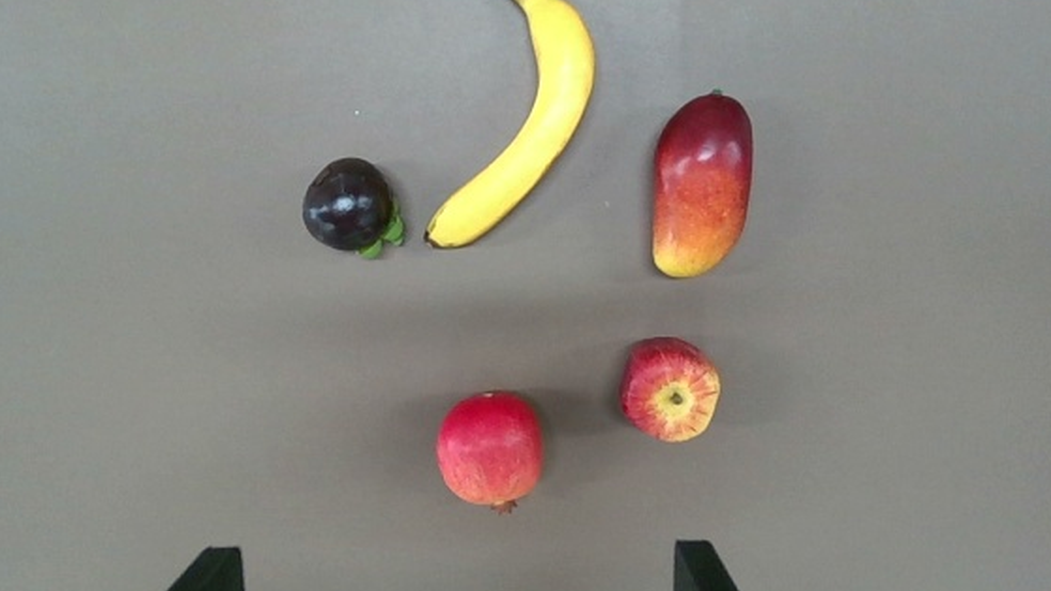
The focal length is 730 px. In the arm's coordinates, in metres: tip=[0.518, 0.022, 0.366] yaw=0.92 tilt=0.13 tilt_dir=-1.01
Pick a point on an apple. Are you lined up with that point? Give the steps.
Apple: at (674, 381)
Spot straight below the gripper: (520, 260)
Gap right in the image ≈ 0.103 m
Gap up in the image ≈ -0.070 m
Image right, in the arm's axes = (cos(yaw), sin(yaw)) = (cos(0.92), sin(0.92)) = (0.606, 0.796)
Image up, in the arm's axes = (-sin(yaw), cos(yaw)) = (-0.796, 0.606)
Move = gap right × image right + gap up × image up = 0.103 × (0.606, 0.796) + (-0.070) × (-0.796, 0.606) = (0.118, 0.040) m
New position = tip + move = (0.518, 0.022) + (0.118, 0.040) = (0.636, 0.062) m
Length of the move = √(0.118² + 0.040²) = 0.125 m
Lined up (within 0.02 m)? 0.125 ≥ 0.02, so no
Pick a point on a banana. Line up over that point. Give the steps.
Banana: at (564, 51)
Spot straight below the gripper: (520, 260)
Gap right in the image ≈ 0.031 m
Gap up in the image ≈ 0.142 m
Image right, in the arm's axes = (cos(yaw), sin(yaw)) = (cos(0.92), sin(0.92)) = (0.606, 0.796)
Image up, in the arm's axes = (-sin(yaw), cos(yaw)) = (-0.796, 0.606)
Move = gap right × image right + gap up × image up = 0.031 × (0.606, 0.796) + 0.142 × (-0.796, 0.606) = (-0.094, 0.111) m
New position = tip + move = (0.518, 0.022) + (-0.094, 0.111) = (0.424, 0.133) m
Length of the move = √((-0.094)² + 0.111²) = 0.145 m
Already lined up (within 0.02 m)? 0.145 ≥ 0.02, so no
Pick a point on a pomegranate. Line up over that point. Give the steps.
Pomegranate: at (489, 437)
Spot straight below the gripper: (520, 260)
Gap right in the image ≈ -0.021 m
Gap up in the image ≈ -0.111 m
Image right, in the arm's axes = (cos(yaw), sin(yaw)) = (cos(0.92), sin(0.92)) = (0.606, 0.796)
Image up, in the arm's axes = (-sin(yaw), cos(yaw)) = (-0.796, 0.606)
Move = gap right × image right + gap up × image up = -0.021 × (0.606, 0.796) + (-0.111) × (-0.796, 0.606) = (0.076, -0.084) m
New position = tip + move = (0.518, 0.022) + (0.076, -0.084) = (0.594, -0.062) m
Length of the move = √(0.076² + (-0.084)²) = 0.113 m
Already lined up (within 0.02 m)? 0.113 ≥ 0.02, so no
